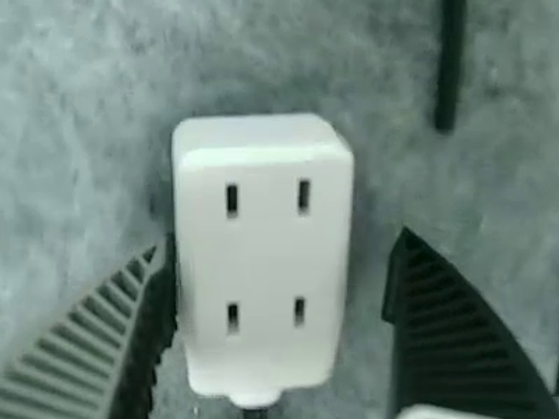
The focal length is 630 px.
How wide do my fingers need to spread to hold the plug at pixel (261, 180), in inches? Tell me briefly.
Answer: Side to side, the width of the plug at pixel (261, 180) is about 1.1 inches.
